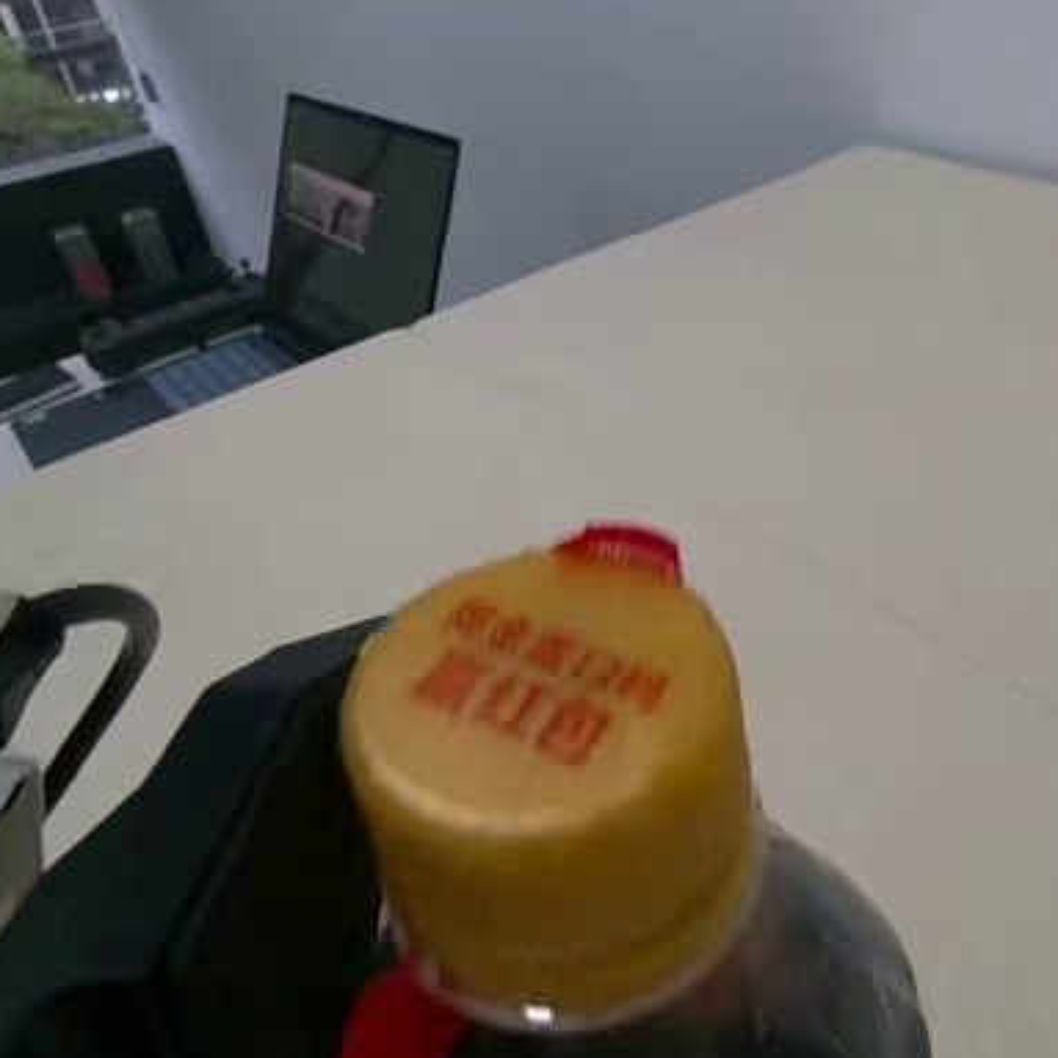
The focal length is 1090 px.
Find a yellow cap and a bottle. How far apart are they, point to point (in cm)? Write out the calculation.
Yellow cap: at (540, 722), depth ≈ 7.4 cm
Bottle: at (645, 1006), depth ≈ 7.8 cm
Gap in the image plane ≈ 2.2 cm
Depth gap = 7.8 - 7.4 = 0.4 cm
Straight-line distance = sqrt(gap in the image plane^2 + depth gap^2) = sqrt(2.2^2 + 0.4^2) = 2.2 cm
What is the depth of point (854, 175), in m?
0.77
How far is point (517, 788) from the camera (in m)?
0.07
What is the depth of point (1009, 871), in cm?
28.6
